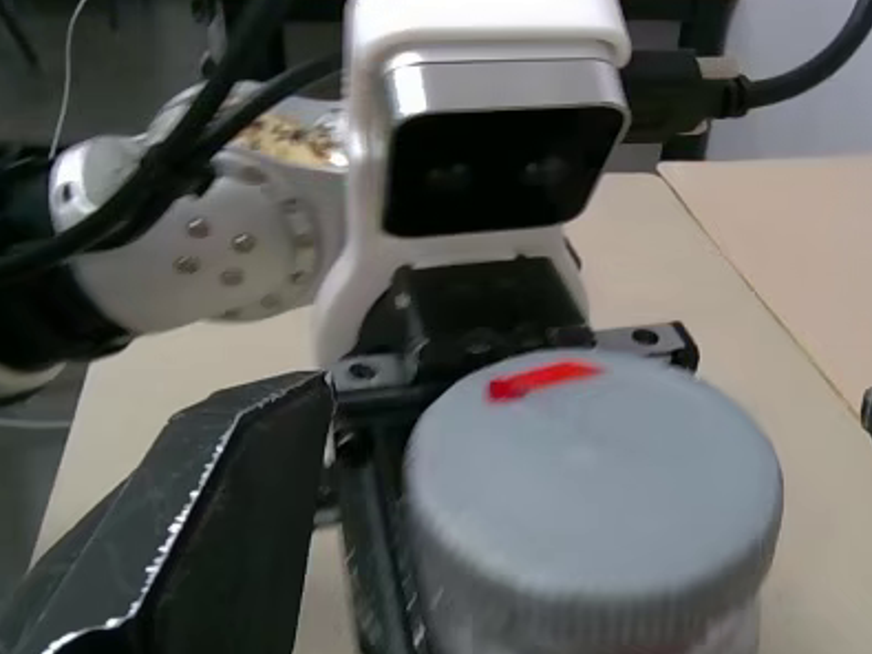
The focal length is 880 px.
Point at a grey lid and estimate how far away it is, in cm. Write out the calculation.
Position in the image: (594, 513)
Opposite edges: (409, 498), (780, 498)
Size in the image = 780 - 409 = 371 px
Physical size ≈ 4.4 cm
Depth = focal length × physical size / size in the image = 880 × 4.4 / 371 = 10.4 cm
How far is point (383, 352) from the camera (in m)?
0.176
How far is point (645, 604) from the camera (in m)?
0.091
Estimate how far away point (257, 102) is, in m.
0.166
